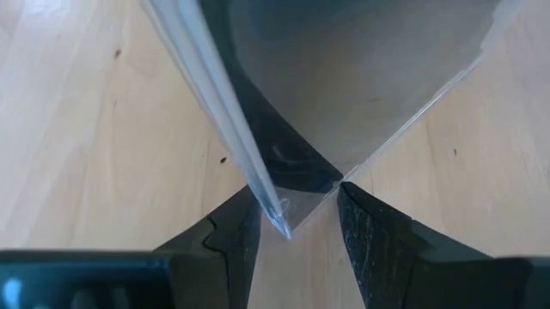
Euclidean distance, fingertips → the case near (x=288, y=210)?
about 6 millimeters

